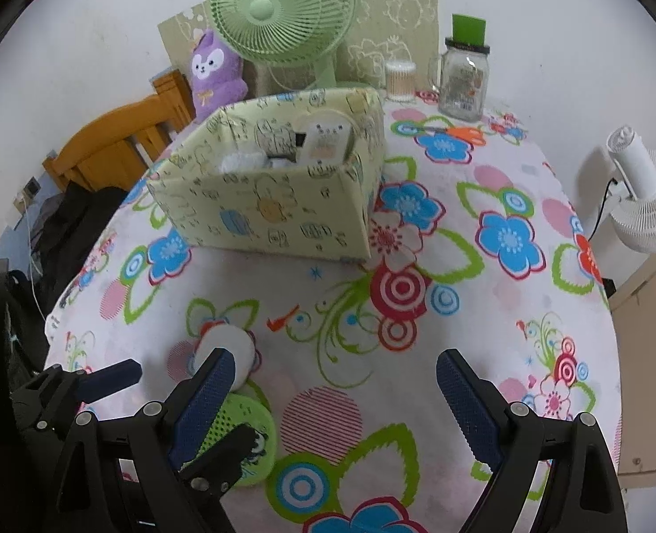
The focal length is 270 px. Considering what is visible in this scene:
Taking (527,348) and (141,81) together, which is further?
(141,81)

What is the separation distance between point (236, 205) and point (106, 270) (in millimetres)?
270

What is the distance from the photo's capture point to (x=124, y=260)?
0.977ft

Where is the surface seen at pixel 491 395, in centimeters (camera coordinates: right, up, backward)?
(5.4, -4.3, -7.1)

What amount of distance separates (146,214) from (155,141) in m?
0.444

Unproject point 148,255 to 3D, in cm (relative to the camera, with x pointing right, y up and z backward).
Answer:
(-22.7, 1.6, -29.1)

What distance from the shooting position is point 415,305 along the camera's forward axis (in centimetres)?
20.8

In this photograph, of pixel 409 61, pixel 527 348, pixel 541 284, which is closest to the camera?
pixel 527 348

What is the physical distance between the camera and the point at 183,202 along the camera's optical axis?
210 mm

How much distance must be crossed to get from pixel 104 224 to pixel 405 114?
919mm

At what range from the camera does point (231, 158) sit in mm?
271

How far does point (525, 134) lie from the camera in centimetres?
33.8

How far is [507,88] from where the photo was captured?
387mm

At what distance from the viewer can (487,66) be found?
27.6 cm

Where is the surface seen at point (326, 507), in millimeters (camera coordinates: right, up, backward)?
(-2, -162, -131)

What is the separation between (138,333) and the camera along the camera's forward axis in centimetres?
23.0

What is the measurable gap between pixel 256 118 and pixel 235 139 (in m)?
0.048

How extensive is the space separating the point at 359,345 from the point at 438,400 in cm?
7.2

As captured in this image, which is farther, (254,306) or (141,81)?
(141,81)

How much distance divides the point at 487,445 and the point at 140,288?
1.116 feet

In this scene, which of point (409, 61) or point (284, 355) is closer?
point (284, 355)

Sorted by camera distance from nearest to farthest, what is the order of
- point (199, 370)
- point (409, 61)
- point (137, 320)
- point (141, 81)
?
1. point (199, 370)
2. point (137, 320)
3. point (409, 61)
4. point (141, 81)

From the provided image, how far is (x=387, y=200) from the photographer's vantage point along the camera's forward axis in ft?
0.907
